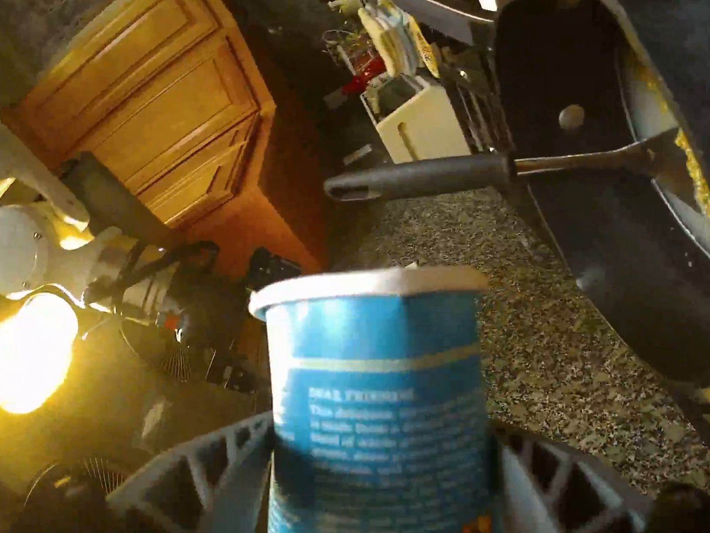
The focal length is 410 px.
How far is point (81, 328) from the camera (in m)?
0.547
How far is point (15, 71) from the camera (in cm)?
152.6
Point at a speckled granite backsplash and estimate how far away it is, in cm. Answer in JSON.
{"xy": [561, 378], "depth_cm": 55.3}
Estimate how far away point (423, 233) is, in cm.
94.4
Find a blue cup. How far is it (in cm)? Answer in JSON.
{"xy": [384, 514], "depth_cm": 8.6}
